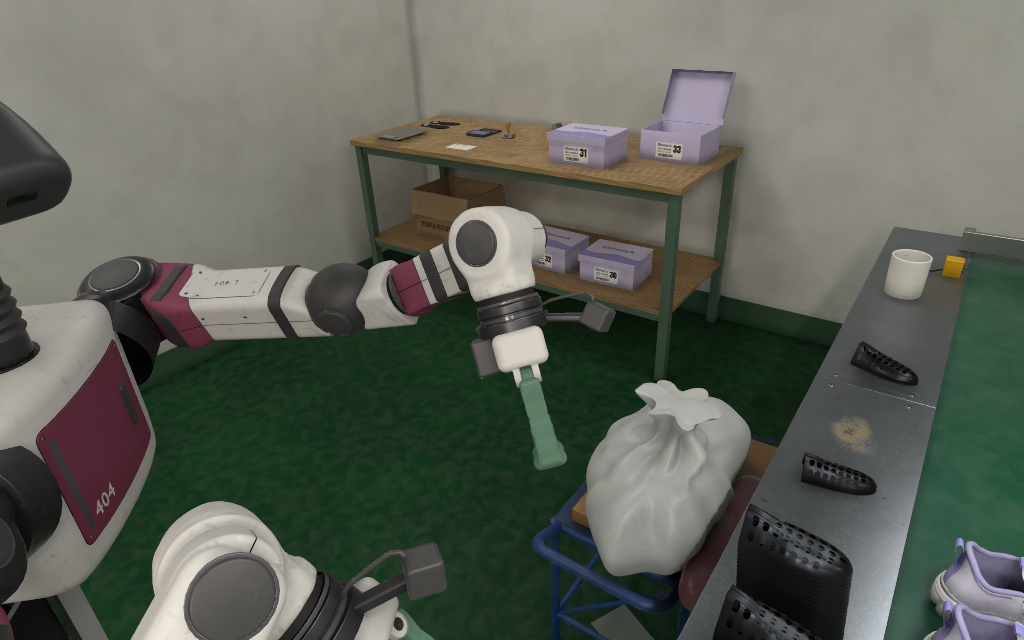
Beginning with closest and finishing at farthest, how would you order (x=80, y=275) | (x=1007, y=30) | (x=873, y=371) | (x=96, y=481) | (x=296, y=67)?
(x=96, y=481) → (x=873, y=371) → (x=1007, y=30) → (x=80, y=275) → (x=296, y=67)

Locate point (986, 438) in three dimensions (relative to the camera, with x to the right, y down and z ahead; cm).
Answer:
(77.4, 19.3, 103.7)

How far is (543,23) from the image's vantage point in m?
2.97

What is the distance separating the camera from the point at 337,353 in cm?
292.0

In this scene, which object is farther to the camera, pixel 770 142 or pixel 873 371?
pixel 770 142

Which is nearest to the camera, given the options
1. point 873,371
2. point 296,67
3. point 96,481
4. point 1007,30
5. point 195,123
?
point 96,481

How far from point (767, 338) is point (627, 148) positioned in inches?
41.91

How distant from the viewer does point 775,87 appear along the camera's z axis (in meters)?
2.51

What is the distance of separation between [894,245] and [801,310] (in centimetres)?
112.4

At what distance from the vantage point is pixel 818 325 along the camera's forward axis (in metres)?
2.79

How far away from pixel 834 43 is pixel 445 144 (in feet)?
5.30

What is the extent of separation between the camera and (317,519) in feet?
6.63

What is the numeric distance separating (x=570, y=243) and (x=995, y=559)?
7.163 ft

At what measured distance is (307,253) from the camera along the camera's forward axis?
3.25 metres

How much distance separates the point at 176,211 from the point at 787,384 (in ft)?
8.56

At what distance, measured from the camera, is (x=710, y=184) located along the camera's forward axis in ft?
9.26

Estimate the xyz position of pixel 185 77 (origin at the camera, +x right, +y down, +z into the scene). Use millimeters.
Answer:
(-1307, -971, 2545)

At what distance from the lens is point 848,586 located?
672mm

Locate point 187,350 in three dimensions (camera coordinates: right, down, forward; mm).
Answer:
(-1447, 136, 2836)

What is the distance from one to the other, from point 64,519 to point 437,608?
1.29 m

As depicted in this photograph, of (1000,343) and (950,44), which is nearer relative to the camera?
(1000,343)

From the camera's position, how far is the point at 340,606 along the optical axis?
399 millimetres

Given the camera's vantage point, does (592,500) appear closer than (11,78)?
Yes
